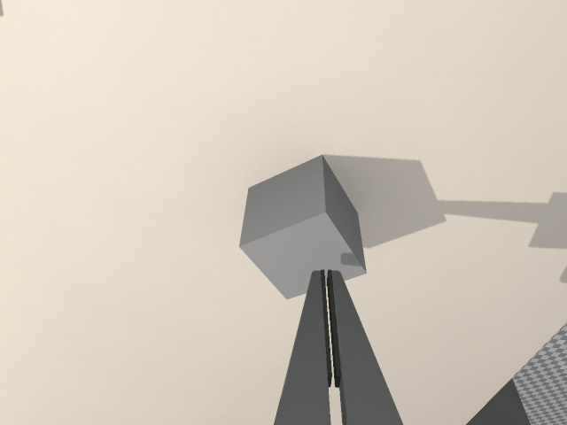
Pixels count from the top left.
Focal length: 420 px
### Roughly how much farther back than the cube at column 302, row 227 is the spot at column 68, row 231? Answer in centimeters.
4.8

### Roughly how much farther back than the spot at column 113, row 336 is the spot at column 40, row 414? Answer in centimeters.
7.0

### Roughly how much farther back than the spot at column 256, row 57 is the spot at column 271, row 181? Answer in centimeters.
2.6

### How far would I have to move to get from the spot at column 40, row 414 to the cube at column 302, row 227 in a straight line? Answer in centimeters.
28.2

